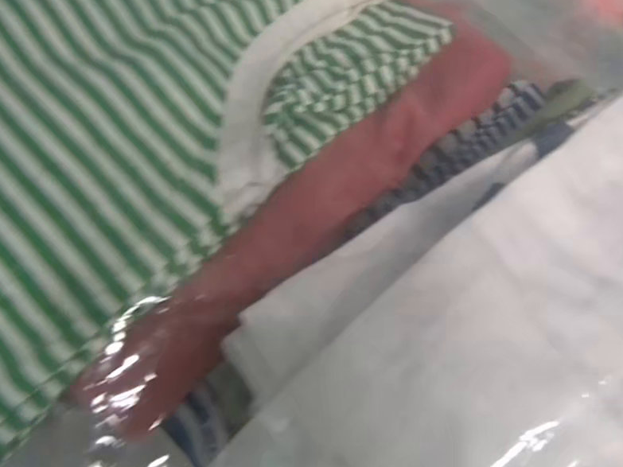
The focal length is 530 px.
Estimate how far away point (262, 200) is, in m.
0.218
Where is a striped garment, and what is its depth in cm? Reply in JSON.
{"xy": [31, 125], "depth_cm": 20.4}
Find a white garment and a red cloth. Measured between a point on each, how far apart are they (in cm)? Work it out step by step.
White garment: at (604, 340), depth ~ 19.5 cm
Red cloth: at (365, 161), depth ~ 22.9 cm
Difference in the image plane ~ 10.9 cm
Depth difference = 22.9 - 19.5 = 3.4 cm
Total distance = sqrt(difference in the image plane**2 + depth difference**2) = sqrt(10.9**2 + 3.4**2) = 11.4 cm
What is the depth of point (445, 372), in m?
0.183
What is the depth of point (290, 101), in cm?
23.3
